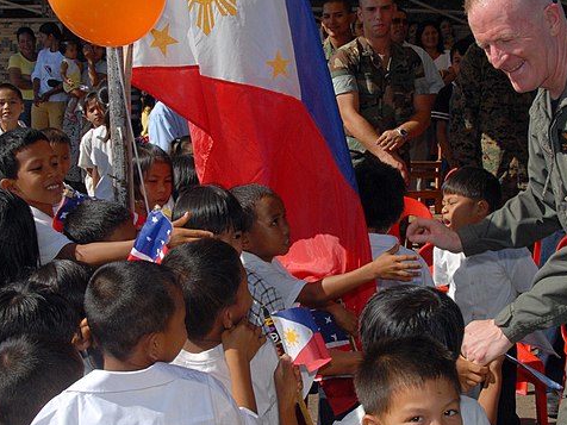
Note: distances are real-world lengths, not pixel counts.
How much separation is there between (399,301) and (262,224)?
91 cm

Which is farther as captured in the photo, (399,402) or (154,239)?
(154,239)

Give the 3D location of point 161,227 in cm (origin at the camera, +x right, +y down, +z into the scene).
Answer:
(-40, 5, 304)

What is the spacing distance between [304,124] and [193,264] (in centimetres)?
175

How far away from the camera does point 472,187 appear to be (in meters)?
4.21

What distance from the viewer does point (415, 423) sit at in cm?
226

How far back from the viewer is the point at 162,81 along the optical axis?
4231mm

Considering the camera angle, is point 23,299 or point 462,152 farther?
point 462,152

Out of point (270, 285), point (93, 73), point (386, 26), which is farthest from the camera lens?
point (93, 73)

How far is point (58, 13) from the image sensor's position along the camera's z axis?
3.72 m

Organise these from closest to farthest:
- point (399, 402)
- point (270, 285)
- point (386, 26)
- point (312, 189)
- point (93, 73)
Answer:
point (399, 402) → point (270, 285) → point (312, 189) → point (386, 26) → point (93, 73)

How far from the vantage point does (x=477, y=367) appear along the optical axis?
2.56 metres

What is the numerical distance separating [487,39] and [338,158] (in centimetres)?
149

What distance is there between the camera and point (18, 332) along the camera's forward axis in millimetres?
2643

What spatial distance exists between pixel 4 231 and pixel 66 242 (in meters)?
0.38

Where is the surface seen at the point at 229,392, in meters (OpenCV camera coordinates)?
(-0.15, 0.49, 2.51)

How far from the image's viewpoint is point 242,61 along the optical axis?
4235 mm

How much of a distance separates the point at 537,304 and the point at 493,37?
826 millimetres

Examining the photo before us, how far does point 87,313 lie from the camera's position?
2281 millimetres

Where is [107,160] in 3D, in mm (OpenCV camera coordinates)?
(-1510, -450, 7958)

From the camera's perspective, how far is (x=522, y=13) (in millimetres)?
2802

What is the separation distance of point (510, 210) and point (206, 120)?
159cm
